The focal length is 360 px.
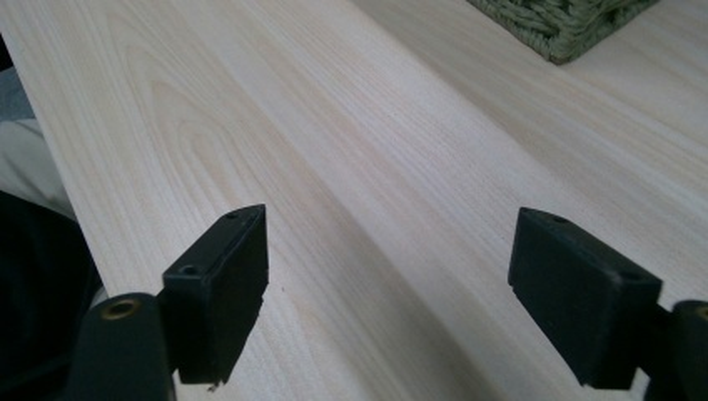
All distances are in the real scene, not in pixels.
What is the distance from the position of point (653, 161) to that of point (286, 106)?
16.1 centimetres

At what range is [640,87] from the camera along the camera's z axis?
0.15m

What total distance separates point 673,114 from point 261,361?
0.19 m

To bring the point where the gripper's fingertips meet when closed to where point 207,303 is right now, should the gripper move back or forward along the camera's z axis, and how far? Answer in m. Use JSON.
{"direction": "back", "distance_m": 0.047}

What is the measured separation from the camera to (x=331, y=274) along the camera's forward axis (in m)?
0.15

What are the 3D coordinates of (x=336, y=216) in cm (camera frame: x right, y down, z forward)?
(-0.7, 0.7, 15.7)

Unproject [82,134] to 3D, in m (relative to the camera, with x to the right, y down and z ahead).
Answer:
(-0.154, -0.037, 0.205)

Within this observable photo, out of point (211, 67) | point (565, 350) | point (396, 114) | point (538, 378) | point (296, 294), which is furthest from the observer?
point (211, 67)

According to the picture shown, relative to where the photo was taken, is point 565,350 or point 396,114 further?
point 396,114

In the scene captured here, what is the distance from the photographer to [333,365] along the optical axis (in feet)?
0.44

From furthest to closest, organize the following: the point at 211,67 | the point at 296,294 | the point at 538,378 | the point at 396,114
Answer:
the point at 211,67, the point at 396,114, the point at 296,294, the point at 538,378

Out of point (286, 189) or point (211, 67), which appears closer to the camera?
point (286, 189)

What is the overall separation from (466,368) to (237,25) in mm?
214

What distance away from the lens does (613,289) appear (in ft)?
0.21

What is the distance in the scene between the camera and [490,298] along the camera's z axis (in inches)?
5.25

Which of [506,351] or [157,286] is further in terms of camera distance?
[157,286]

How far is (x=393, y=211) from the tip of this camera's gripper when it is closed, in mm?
41

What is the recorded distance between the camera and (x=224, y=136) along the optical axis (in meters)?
0.18

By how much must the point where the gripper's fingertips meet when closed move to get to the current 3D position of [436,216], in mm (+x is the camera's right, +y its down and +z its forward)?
(25, 0, 36)

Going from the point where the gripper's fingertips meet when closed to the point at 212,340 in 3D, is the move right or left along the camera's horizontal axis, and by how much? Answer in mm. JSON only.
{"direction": "left", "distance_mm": 35}

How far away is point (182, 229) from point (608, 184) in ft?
0.60

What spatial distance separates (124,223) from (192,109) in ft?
0.22

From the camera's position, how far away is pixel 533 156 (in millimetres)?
151

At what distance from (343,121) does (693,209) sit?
0.14 m

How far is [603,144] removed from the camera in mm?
148

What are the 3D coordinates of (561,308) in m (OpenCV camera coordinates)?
(0.045, 0.023, 0.077)

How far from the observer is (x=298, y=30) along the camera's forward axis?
0.667ft
